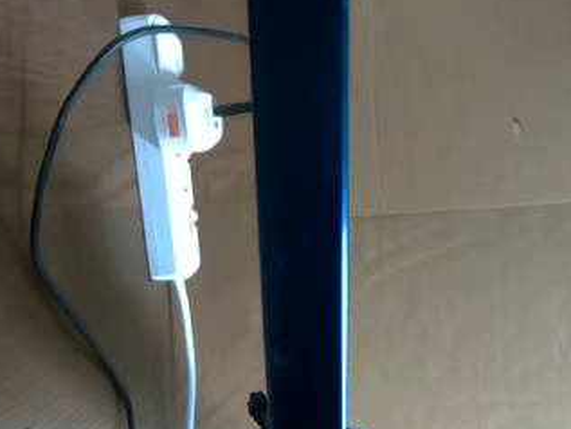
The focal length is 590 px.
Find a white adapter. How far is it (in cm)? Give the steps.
Position in the image: (175, 121)
Endpoints: (165, 35), (195, 271)
Apparent size = sqrt((195 - 165)^2 + (271 - 35)^2) = 238 px
Actual size ≈ 19.0 cm
Depth = focal length * actual size / apparent size = 590 * 19.0 / 238 = 47.1 cm
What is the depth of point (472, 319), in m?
0.888
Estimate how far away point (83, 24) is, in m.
0.393
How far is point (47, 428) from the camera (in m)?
0.333
